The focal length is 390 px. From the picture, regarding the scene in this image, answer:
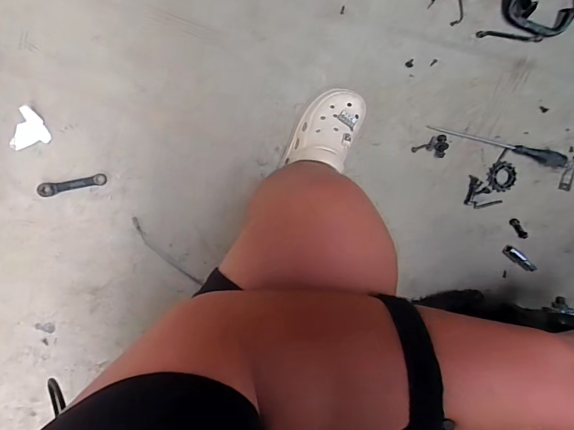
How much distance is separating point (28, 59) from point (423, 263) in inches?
35.30

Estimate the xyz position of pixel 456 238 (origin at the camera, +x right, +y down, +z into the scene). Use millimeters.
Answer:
(367, 50, 854)

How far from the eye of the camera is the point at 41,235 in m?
0.755

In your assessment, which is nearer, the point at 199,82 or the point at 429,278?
the point at 199,82

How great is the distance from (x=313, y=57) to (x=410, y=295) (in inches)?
21.62

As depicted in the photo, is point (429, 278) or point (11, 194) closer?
point (11, 194)

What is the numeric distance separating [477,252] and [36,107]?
3.128ft

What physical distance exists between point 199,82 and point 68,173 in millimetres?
315

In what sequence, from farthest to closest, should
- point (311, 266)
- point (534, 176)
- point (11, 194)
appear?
point (534, 176) → point (11, 194) → point (311, 266)

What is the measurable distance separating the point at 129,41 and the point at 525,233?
2.993 feet

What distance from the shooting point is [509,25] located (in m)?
0.783

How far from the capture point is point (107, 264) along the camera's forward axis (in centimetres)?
78.0

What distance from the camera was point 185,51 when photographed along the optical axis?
738mm

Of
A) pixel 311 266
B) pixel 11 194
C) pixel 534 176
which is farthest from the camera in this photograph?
pixel 534 176

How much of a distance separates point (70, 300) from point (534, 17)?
112.6 cm

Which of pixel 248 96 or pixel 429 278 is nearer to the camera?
pixel 248 96

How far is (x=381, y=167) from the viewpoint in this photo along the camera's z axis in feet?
2.699

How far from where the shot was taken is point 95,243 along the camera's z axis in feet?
2.524

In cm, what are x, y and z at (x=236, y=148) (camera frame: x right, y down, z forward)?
(-10.3, -13.4, 77.4)

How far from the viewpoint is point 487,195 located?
0.835 m

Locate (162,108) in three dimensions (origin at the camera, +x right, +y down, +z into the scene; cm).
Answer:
(-24.9, -21.3, 75.7)

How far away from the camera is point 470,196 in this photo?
2.738ft

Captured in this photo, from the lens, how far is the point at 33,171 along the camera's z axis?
73.9 cm
